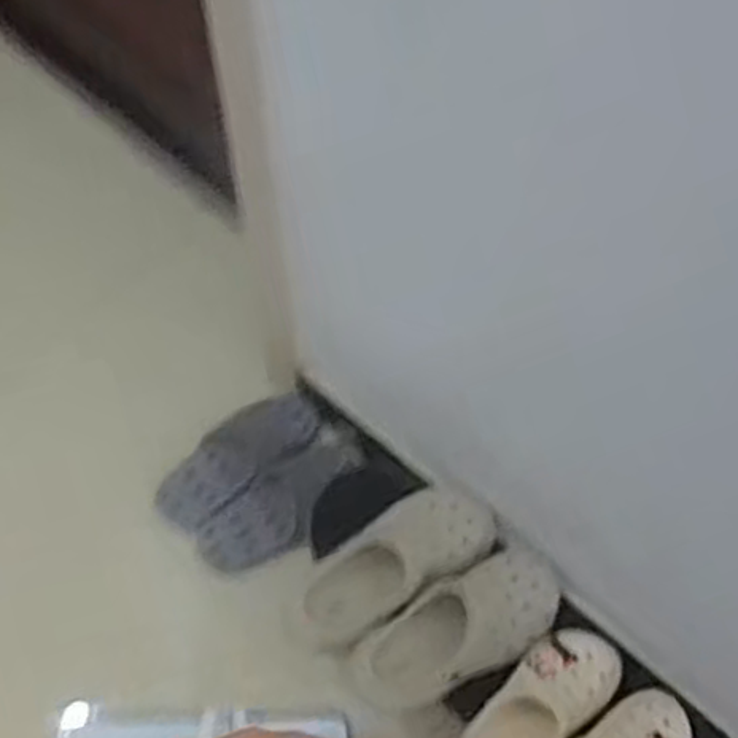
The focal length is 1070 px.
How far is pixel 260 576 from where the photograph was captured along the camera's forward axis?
1.441m

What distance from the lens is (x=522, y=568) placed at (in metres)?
1.265

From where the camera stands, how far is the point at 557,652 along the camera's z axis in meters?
1.226

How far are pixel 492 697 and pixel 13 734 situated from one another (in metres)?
0.647

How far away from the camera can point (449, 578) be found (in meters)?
1.224

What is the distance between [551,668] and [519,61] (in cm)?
71.4

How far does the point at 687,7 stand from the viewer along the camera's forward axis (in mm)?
666

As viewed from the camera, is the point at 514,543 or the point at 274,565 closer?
the point at 514,543

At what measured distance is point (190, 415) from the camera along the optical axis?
1.540m

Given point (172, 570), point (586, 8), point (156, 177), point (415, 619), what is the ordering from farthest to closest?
1. point (156, 177)
2. point (172, 570)
3. point (415, 619)
4. point (586, 8)

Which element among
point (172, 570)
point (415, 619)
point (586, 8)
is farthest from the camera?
point (172, 570)

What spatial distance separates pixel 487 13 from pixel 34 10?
3.915 feet

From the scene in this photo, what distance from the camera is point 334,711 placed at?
130.6cm

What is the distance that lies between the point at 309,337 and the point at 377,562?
28.7 centimetres

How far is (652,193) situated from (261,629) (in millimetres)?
908

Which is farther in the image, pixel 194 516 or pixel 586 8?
pixel 194 516

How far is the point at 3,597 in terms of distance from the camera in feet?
4.886

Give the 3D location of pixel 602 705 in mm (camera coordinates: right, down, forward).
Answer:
(261, 377, 1198)

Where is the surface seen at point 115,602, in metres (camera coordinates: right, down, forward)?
(-0.341, 0.314, 1.450)

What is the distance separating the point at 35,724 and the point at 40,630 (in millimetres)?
121

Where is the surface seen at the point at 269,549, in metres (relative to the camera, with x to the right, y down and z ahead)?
(-0.133, 0.242, 1.439)

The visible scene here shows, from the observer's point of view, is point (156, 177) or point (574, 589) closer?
point (574, 589)

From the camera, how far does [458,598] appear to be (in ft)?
3.935
